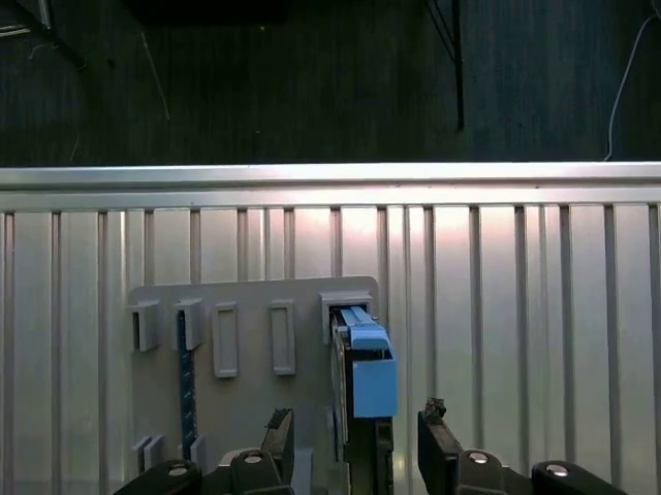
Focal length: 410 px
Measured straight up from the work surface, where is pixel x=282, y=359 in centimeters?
1.5

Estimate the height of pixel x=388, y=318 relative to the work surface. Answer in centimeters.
0.0

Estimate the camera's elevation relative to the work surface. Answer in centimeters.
34.7

